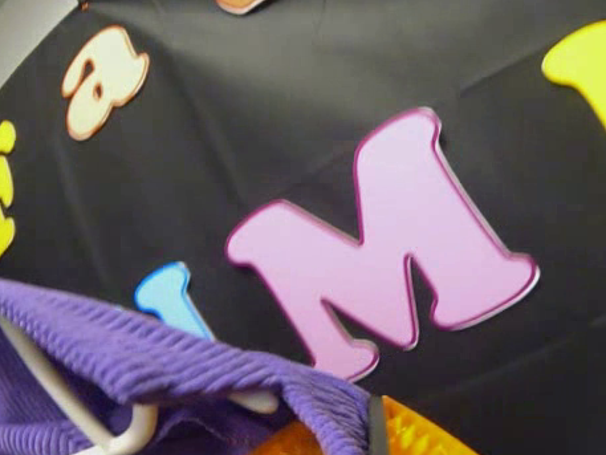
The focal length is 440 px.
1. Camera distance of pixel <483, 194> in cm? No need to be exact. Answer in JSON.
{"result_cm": 44}
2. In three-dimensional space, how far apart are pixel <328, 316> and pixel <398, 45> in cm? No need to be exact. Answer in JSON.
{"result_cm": 40}
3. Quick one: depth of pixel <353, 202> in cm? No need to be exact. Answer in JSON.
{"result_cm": 49}
